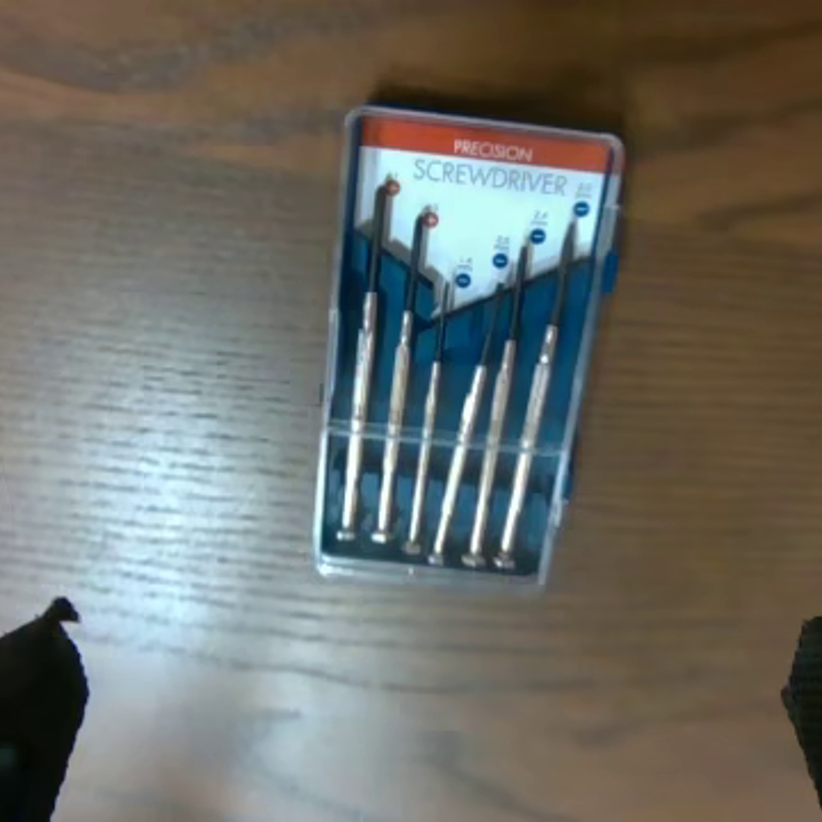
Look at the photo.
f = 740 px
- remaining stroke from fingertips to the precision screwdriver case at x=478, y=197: 13 cm
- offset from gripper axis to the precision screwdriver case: right: 1 cm, up: 4 cm
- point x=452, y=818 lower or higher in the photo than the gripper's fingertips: lower
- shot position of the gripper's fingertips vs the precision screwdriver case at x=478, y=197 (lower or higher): lower
